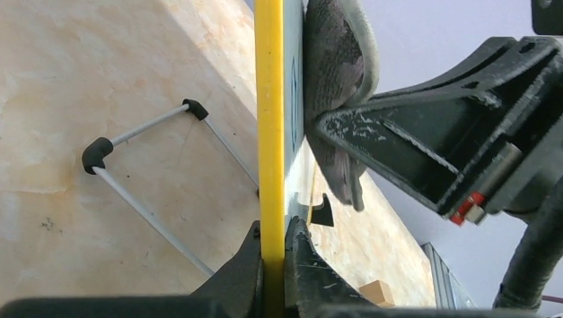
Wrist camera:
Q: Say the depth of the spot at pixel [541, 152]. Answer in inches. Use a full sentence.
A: Relative to the camera, the spot at pixel [541, 152] sits at a depth of 7.6 inches.
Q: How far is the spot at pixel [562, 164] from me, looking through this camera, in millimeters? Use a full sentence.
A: The range from the camera to the spot at pixel [562, 164] is 209 millimeters.
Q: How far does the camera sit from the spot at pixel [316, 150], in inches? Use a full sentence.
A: The spot at pixel [316, 150] lies at roughly 8.6 inches from the camera.
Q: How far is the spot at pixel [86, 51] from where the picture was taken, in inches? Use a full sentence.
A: The spot at pixel [86, 51] appears at a camera distance of 10.9 inches.
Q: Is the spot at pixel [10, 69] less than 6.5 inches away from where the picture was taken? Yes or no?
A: no
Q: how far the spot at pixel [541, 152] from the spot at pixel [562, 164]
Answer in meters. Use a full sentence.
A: The distance separating the spot at pixel [541, 152] and the spot at pixel [562, 164] is roughly 0.029 meters.
